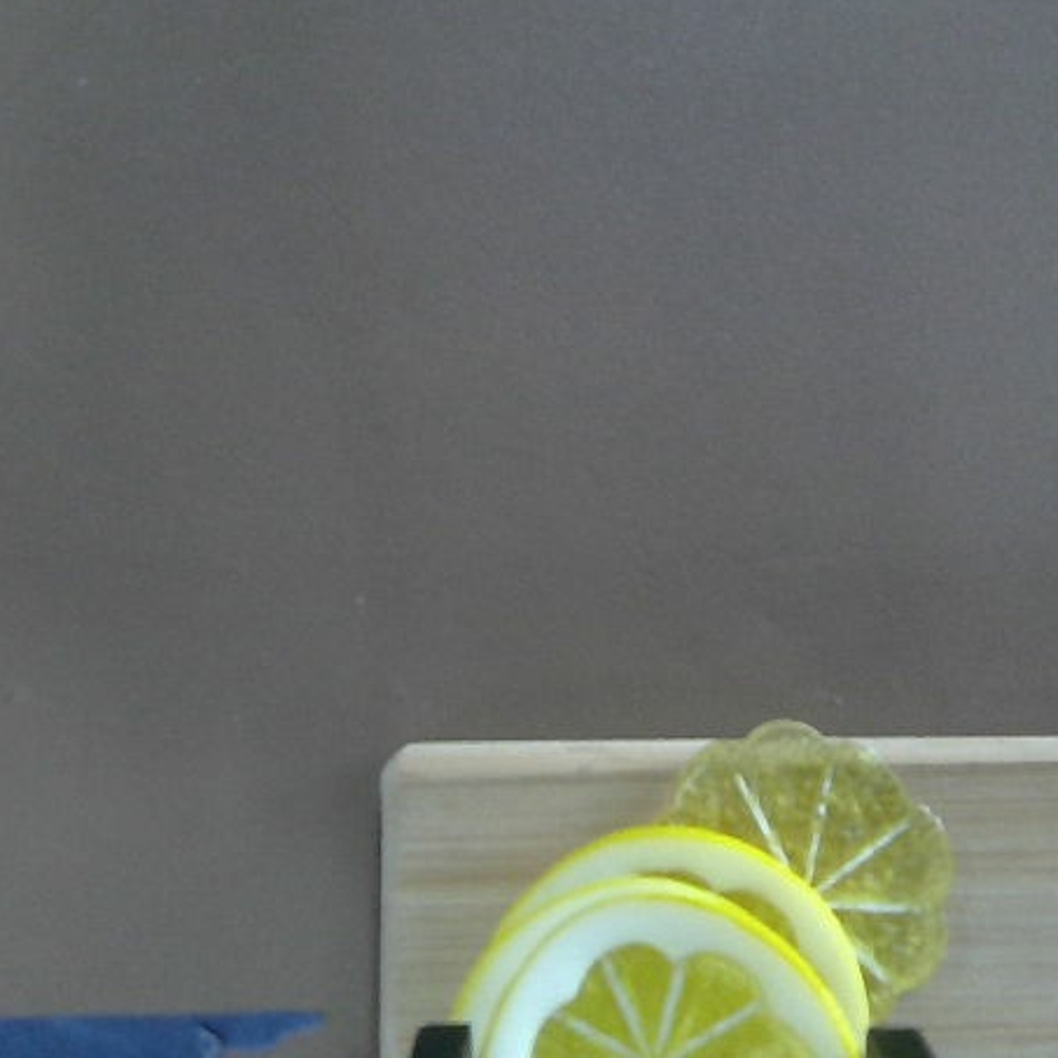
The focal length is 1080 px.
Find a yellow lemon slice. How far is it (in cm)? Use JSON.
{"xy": [799, 795], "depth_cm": 16.8}
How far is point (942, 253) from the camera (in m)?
0.20
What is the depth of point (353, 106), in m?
0.20
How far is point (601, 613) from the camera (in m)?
0.19
